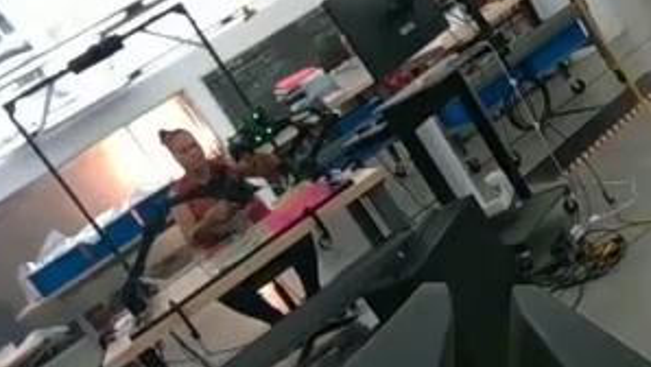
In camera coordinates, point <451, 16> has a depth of 140.8 inches.
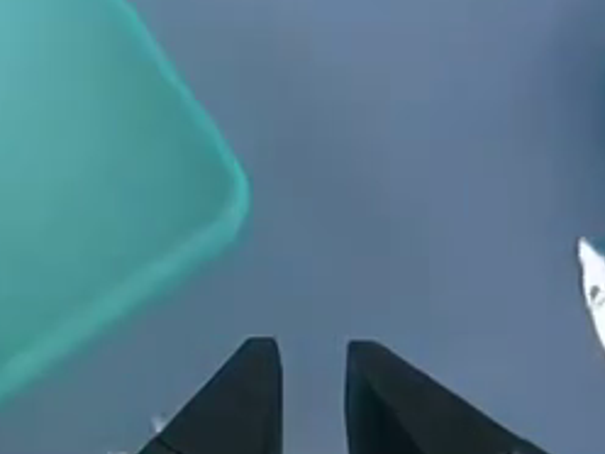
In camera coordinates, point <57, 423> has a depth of 12.9 inches.
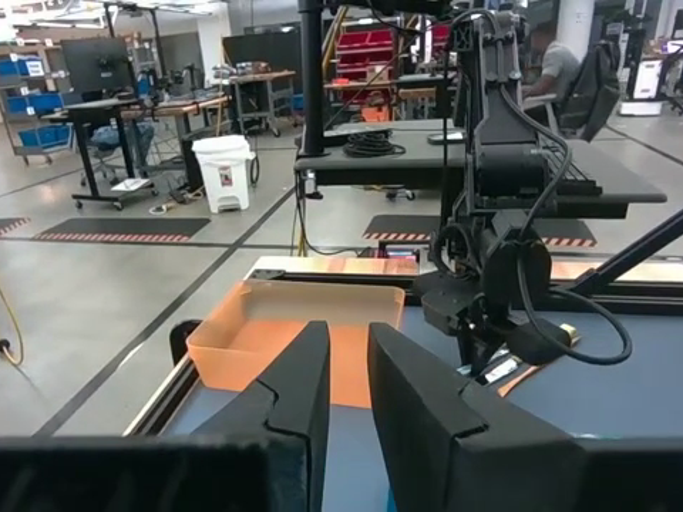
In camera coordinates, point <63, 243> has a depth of 135.6 inches.
